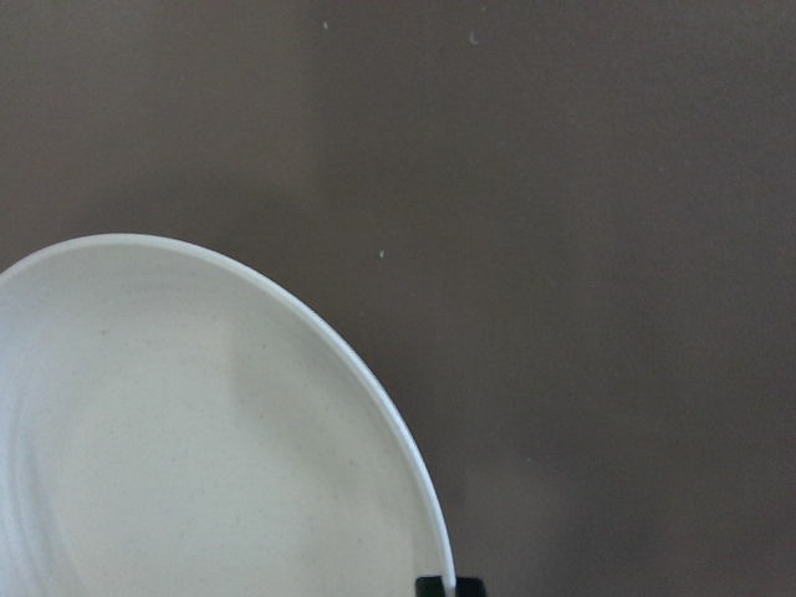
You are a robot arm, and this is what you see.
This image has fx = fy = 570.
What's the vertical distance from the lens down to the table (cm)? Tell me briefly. The camera is at 18.2 centimetres.
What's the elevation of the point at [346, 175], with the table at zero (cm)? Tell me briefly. Its height is 0.0 centimetres.
